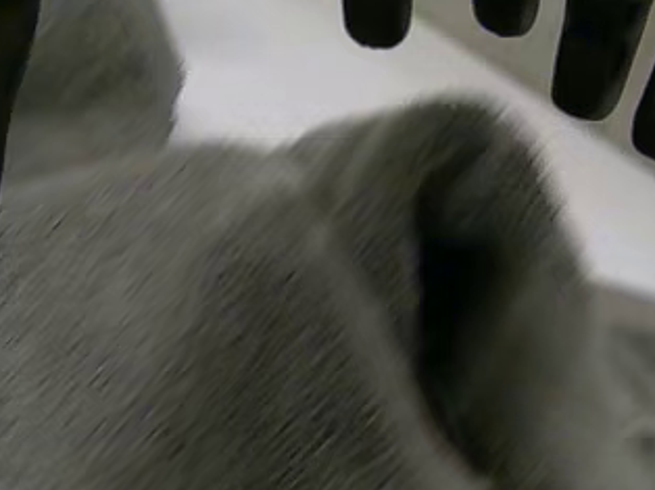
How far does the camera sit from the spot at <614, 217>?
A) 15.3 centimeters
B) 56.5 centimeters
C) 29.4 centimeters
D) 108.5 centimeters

B

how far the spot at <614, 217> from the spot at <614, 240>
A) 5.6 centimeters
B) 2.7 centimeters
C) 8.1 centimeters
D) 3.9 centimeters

D

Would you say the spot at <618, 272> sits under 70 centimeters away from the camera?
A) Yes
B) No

A

